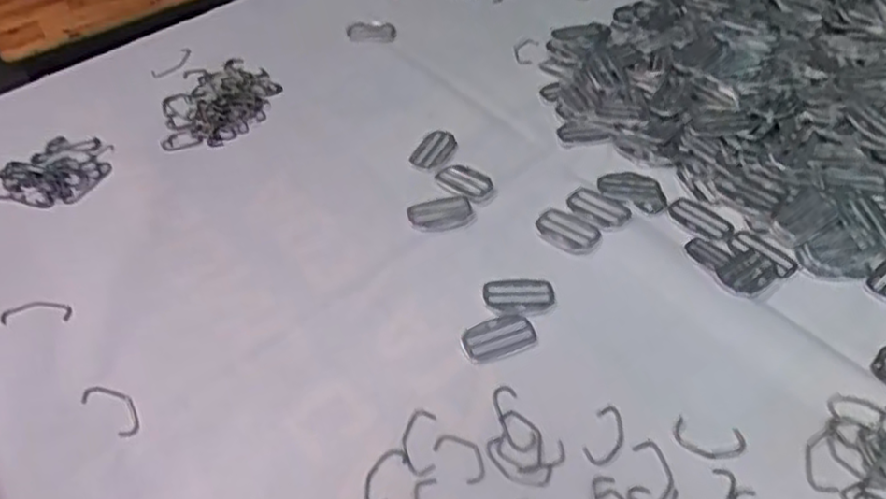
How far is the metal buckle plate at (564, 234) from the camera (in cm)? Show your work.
Opposite edges: (539, 216), (595, 247)
Actual size ≈ 4.5 cm
Apparent size = sqrt((595 - 539)^2 + (247 - 216)^2) = 64 px
Focal length ≈ 710 px
Distance = focal length * actual size / apparent size = 710 * 4.5 / 64 = 49.9 cm
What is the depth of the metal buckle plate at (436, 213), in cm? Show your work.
Opposite edges: (409, 221), (471, 206)
Actual size ≈ 4.6 cm
Apparent size = sqrt((471 - 409)^2 + (221 - 206)^2) = 64 px
Distance = focal length * actual size / apparent size = 710 * 4.6 / 64 = 51.0 cm
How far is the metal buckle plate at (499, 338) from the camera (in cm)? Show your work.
Opposite edges: (463, 349), (533, 326)
Actual size ≈ 4.6 cm
Apparent size = sqrt((533 - 463)^2 + (349 - 326)^2) = 74 px
Distance = focal length * actual size / apparent size = 710 * 4.6 / 74 = 44.1 cm
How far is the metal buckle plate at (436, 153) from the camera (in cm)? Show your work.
Opposite edges: (448, 132), (420, 169)
Actual size ≈ 3.8 cm
Apparent size = sqrt((448 - 420)^2 + (169 - 132)^2) = 46 px
Distance = focal length * actual size / apparent size = 710 * 3.8 / 46 = 58.7 cm
